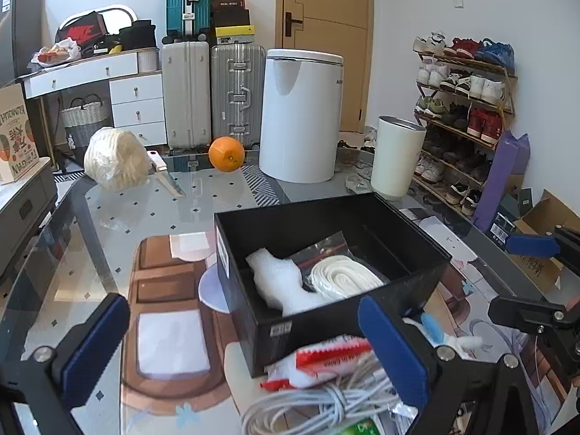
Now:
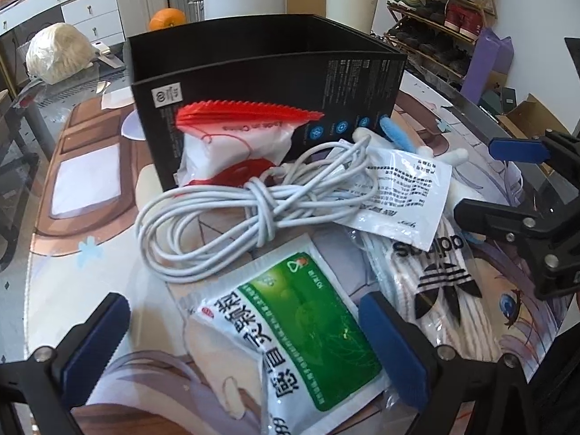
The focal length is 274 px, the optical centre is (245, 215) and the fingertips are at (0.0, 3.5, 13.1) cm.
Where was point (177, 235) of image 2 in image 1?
[273, 421]
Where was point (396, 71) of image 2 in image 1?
[443, 268]
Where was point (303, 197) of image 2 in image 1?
[366, 399]
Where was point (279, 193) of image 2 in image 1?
[349, 395]
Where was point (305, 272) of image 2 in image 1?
[368, 431]
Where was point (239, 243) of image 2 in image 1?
[319, 425]
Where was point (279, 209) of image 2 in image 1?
[349, 407]
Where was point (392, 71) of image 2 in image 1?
[440, 269]
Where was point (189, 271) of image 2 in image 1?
out of view
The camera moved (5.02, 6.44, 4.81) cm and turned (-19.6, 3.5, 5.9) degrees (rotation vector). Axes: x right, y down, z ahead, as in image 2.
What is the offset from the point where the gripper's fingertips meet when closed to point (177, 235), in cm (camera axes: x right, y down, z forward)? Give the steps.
In image 1: (273, 421)
Lens distortion: too large to triangulate
Depth ≈ 12.3 cm
Right of the camera = (x − centre x) × depth ÷ focal length = (177 − 245) × 12.3 ÷ 274 = -3.1 cm
Down from the camera = (y − centre y) × depth ÷ focal length = (235 − 215) × 12.3 ÷ 274 = 0.9 cm
From the fingertips = (right, down, depth) − fingertips = (-3.1, 0.9, 12.3) − (0.0, 3.5, 13.1) = (-3.1, -2.6, -0.8) cm
Between the fingers? no
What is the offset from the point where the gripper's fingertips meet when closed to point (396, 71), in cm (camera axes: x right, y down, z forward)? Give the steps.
In image 1: (443, 268)
Lens distortion: too large to triangulate
Depth ≈ 15.0 cm
Right of the camera ≈ 10.5 cm
Down from the camera ≈ -10.0 cm
From the fingertips = (right, down, depth) − fingertips = (10.5, -10.0, 15.0) − (0.0, 3.5, 13.1) = (10.5, -13.5, 1.9) cm
Between the fingers? no
